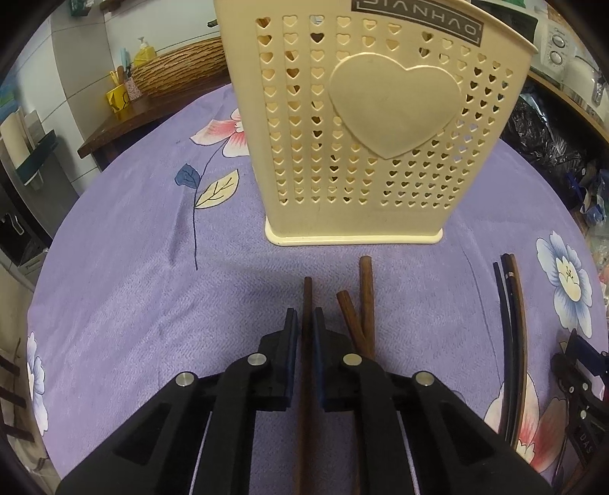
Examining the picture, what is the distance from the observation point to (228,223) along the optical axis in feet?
0.55

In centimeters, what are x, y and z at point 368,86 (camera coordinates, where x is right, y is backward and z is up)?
(2.4, -6.8, 6.3)

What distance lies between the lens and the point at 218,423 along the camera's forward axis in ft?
0.16

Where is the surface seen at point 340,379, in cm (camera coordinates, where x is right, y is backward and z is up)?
(1.3, -7.4, -4.4)

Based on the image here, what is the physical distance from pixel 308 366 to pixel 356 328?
0.03m

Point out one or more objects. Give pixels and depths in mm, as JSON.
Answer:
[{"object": "cream holder", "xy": [365, 126], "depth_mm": 83}, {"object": "purple tablecloth", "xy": [133, 305], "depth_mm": 130}, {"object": "single brown chopstick", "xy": [307, 289], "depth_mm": 137}]

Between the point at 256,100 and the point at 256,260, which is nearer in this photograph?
the point at 256,100

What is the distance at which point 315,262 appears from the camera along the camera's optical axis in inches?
5.81

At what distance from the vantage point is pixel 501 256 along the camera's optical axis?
14.5 cm

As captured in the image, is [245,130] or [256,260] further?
[256,260]

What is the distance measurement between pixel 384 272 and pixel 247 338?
3.65 inches

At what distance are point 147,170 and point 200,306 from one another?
0.659ft

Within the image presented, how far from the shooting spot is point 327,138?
0.297 ft

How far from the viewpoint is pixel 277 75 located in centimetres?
6.5

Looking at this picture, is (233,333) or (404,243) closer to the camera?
(233,333)

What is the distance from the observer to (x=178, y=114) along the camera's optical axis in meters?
0.30

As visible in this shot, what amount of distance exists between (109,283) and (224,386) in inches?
6.04

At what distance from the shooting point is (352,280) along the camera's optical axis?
140mm
